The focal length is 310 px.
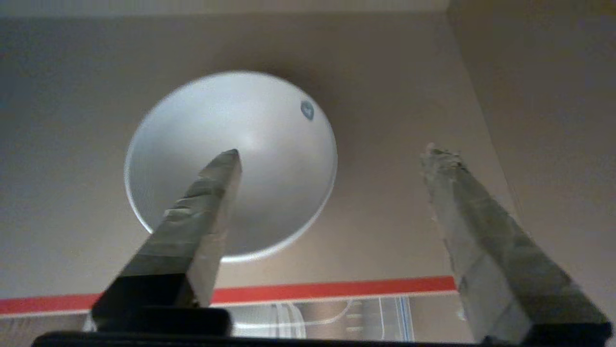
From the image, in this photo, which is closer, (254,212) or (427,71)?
(254,212)

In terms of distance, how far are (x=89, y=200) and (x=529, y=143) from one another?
31.3 centimetres

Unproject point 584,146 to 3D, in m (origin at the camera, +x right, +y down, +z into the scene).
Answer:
(0.145, -0.015, 0.159)

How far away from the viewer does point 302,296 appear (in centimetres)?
20.1

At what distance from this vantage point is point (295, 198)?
20.3 cm

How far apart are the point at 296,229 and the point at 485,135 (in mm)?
178

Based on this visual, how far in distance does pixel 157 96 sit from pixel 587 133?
11.84 inches

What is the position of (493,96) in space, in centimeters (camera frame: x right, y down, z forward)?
(14.2, -6.0, 23.4)

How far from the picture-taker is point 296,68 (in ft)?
0.936

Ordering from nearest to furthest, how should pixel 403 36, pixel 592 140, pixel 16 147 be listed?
pixel 592 140
pixel 16 147
pixel 403 36

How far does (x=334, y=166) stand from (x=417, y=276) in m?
0.098

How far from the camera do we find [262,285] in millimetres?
204

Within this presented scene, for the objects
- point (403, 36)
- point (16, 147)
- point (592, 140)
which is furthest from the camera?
point (403, 36)

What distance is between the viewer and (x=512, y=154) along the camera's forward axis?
0.214 m

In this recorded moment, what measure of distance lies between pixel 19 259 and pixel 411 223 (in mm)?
275

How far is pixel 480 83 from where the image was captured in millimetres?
252

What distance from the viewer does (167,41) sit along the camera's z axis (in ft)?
0.955

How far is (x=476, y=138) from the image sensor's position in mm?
250

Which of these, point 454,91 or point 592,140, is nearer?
point 592,140

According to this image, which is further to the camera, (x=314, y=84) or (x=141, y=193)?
(x=314, y=84)

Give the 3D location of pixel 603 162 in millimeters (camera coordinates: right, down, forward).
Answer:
(145, -6, 150)

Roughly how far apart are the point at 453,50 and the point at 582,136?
0.525 ft

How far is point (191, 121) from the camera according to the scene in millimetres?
204
